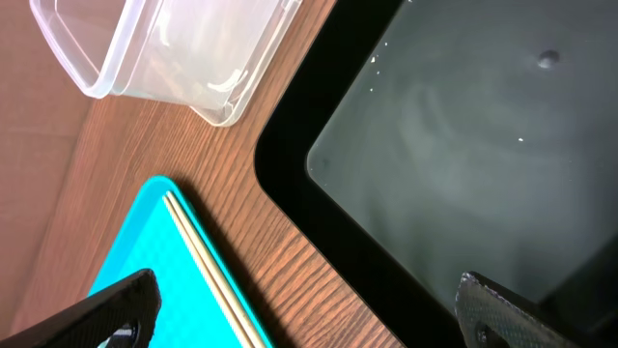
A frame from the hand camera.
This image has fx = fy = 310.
Seen from the wrist camera, the wooden chopstick near x=207, y=257 is offset from the fingertips by 3.3 in to the left.
The straight-line distance between the gripper tips and the teal tray near x=149, y=246 is 11.4 in.
The remaining forward travel before the fingers are even with the wooden chopstick near x=207, y=257 is 5.4 in.
